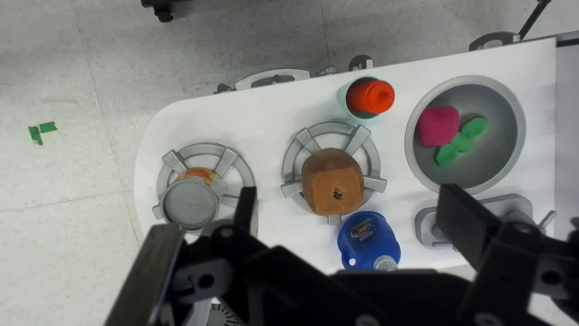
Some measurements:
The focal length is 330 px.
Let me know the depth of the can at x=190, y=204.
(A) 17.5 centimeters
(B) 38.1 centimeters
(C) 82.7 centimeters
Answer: (B)
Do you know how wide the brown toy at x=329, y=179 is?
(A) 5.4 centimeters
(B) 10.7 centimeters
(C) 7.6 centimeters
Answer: (C)
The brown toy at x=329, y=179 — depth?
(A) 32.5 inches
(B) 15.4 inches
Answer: (B)
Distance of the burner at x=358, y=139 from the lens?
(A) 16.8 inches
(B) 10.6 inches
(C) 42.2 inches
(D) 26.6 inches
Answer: (A)
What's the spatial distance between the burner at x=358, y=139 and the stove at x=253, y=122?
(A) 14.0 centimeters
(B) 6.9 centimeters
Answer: (A)
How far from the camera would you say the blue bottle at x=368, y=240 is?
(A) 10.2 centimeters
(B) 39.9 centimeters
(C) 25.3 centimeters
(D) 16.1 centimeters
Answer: (B)
